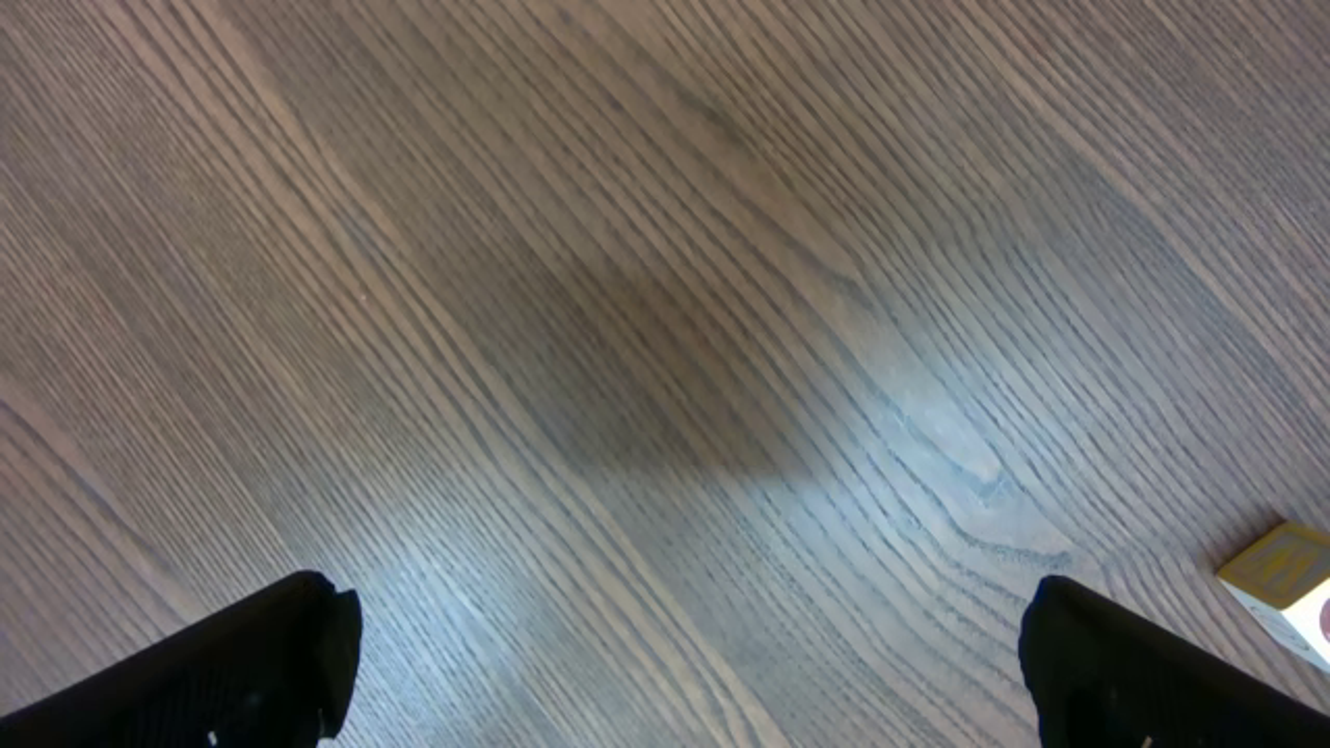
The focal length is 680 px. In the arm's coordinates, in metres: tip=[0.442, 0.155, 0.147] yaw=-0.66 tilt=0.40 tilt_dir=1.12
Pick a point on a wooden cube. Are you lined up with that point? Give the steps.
Wooden cube: pixel (1277, 574)
Where the gripper would land: (702, 444)
Offset right in the picture ≈ 0.183 m
Offset up in the picture ≈ -0.033 m
Picture right, in the arm's axes = (cos(yaw), sin(yaw)) = (cos(-0.66), sin(-0.66)) = (0.790, -0.613)
Picture up, in the arm's axes = (-sin(yaw), cos(yaw)) = (0.613, 0.790)
Move = offset right × picture right + offset up × picture up = 0.183 × (0.790, -0.613) + (-0.033) × (0.613, 0.790) = (0.124, -0.138) m
Goal = tip + move = (0.442, 0.155) + (0.124, -0.138) = (0.566, 0.017) m
Distance to move = √(0.124² + (-0.138)²) = 0.186 m
Lined up (within 0.02 m)? 0.186 ≥ 0.02, so no
